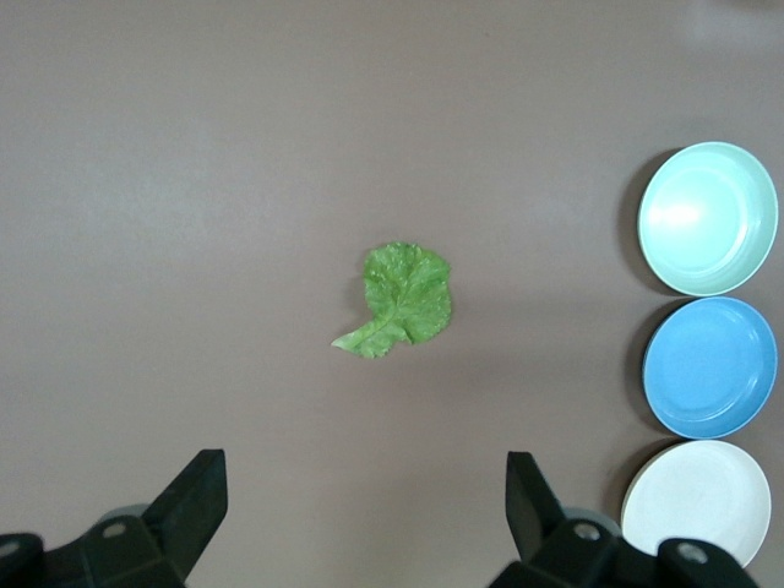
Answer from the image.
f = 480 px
To line the gripper up with the leaf at (407,288), it needs to move 2cm right.
Pointing the TCP at the leaf at (407,288) means moving it in the image up.
The approach-axis offset between the TCP and the leaf at (407,288) is 43cm.
